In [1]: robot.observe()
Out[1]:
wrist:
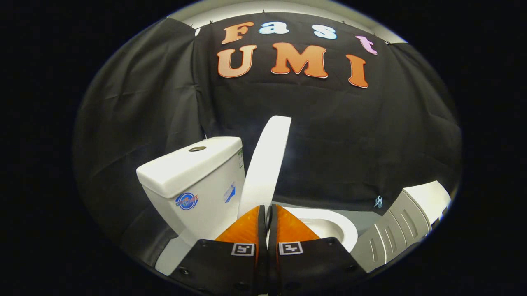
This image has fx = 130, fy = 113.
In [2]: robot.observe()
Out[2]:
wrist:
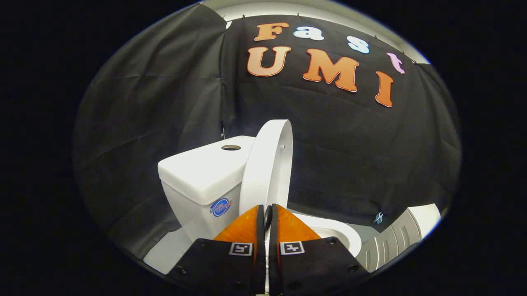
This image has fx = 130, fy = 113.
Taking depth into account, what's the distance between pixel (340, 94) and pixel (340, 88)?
0.051 metres
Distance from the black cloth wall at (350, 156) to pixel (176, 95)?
1.343 metres
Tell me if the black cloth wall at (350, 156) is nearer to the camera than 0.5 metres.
No
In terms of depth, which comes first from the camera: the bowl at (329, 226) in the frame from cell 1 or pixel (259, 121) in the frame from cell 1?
The bowl at (329, 226) in the frame from cell 1
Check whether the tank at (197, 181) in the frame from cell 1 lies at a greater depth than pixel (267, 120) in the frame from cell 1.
No
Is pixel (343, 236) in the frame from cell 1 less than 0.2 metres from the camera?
No
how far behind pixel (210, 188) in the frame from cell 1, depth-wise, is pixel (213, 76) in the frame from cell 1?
0.639 metres
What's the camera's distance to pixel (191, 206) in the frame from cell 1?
0.229 metres
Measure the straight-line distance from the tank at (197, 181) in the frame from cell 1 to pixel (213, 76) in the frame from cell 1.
1.144 metres
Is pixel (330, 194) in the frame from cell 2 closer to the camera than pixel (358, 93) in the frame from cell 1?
No
